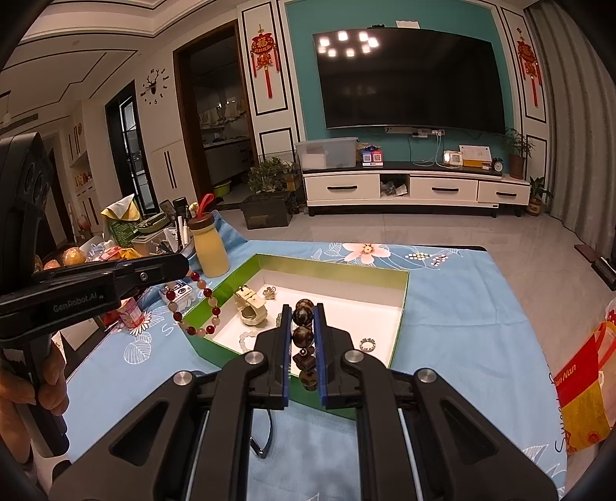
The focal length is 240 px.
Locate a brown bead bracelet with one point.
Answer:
(303, 327)

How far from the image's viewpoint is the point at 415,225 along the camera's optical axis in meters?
1.634

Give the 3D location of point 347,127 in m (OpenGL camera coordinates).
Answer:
(0.371, 1.053, -1.811)

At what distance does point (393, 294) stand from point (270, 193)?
71.47 inches

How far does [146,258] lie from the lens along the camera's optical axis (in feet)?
0.461

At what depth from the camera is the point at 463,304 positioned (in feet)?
1.085

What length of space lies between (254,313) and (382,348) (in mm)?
207

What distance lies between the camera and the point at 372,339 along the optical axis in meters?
0.314

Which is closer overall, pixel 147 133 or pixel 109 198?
pixel 147 133

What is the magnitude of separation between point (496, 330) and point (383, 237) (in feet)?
4.314

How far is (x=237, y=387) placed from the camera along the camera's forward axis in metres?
0.063

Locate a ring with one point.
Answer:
(367, 343)

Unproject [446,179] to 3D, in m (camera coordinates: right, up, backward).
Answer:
(1.101, 0.551, -1.549)

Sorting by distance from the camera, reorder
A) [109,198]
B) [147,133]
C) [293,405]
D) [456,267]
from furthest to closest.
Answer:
[109,198] > [147,133] > [456,267] > [293,405]

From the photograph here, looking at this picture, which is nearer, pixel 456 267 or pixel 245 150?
pixel 456 267

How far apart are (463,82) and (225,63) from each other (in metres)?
3.443

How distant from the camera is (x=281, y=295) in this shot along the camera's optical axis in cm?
43.5

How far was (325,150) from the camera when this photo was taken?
5.683 ft

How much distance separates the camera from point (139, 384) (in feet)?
0.868
